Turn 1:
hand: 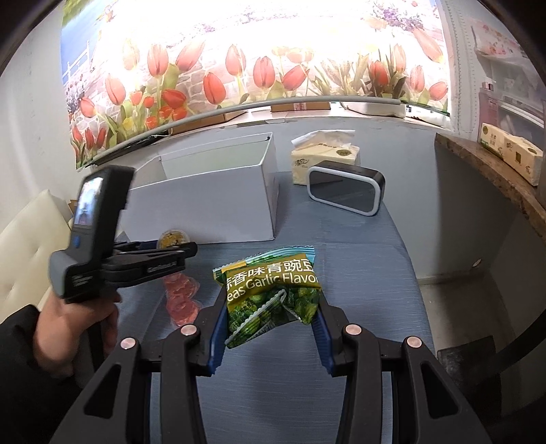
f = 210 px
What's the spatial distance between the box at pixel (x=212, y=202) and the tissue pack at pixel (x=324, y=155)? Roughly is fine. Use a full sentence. The straight-line distance between the box at pixel (x=212, y=202) and the tissue pack at pixel (x=324, y=155) is 24 centimetres.
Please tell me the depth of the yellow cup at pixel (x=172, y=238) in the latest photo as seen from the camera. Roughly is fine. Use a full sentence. The camera sees the yellow cup at pixel (x=172, y=238) in the latest photo at a depth of 28 centimetres.
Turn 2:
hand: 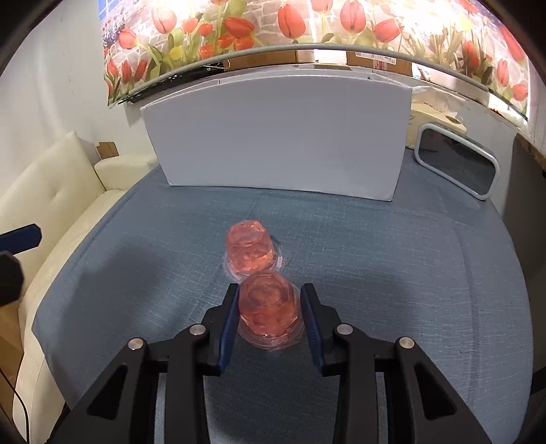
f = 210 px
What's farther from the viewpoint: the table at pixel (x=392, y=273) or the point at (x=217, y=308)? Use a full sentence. In this photo, of the table at pixel (x=392, y=273) and the point at (x=217, y=308), the more distant one is the table at pixel (x=392, y=273).
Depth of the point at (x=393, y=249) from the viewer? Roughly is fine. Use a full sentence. The camera is separated from the point at (x=393, y=249) by 15 centimetres.
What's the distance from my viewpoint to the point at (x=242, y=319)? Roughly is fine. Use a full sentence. From the lens, the point at (x=242, y=319) is about 12 centimetres away.
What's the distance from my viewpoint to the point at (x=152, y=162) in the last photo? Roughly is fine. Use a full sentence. The z-distance from the camera to the point at (x=152, y=162) in the last photo is 72 centimetres.
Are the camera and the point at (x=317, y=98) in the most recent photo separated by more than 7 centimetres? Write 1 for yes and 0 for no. 1
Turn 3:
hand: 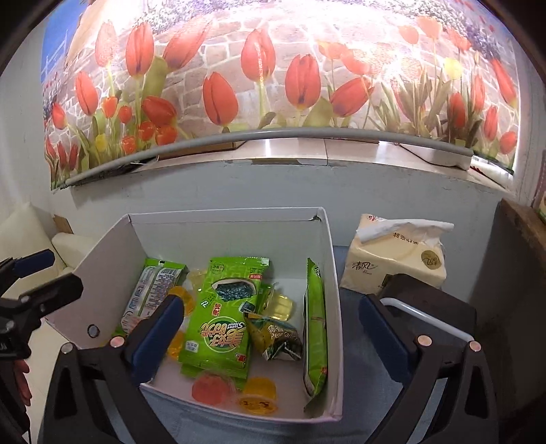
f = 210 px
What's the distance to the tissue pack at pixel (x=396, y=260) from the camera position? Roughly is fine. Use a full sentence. In camera coordinates, the tissue pack at pixel (x=396, y=260) has a depth of 21 centimetres.
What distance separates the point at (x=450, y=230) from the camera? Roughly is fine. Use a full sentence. From the lens, the point at (x=450, y=230) is about 18 centimetres away.
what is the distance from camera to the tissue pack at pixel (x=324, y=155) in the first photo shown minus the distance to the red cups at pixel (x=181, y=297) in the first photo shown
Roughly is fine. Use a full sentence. The extra depth of the tissue pack at pixel (x=324, y=155) in the first photo shown over the red cups at pixel (x=181, y=297) in the first photo shown is 13 centimetres.
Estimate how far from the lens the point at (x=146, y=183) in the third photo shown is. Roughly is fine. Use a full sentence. Along the camera's viewing axis, the point at (x=146, y=183) in the third photo shown is 46 centimetres out.
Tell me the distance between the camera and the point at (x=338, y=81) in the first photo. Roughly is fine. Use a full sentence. The picture puts the point at (x=338, y=81) in the first photo at a depth of 44 centimetres.
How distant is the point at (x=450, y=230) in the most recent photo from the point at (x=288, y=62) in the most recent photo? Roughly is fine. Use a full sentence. From the point at (x=288, y=62) in the most recent photo to the point at (x=450, y=230) in the most recent photo it is 34 centimetres.
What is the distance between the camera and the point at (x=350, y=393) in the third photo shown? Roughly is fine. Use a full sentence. The point at (x=350, y=393) in the third photo shown lies at roughly 16 centimetres from the camera.
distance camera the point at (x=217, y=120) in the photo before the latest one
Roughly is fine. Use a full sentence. The camera sees the point at (x=217, y=120) in the photo before the latest one at a depth of 18 centimetres.
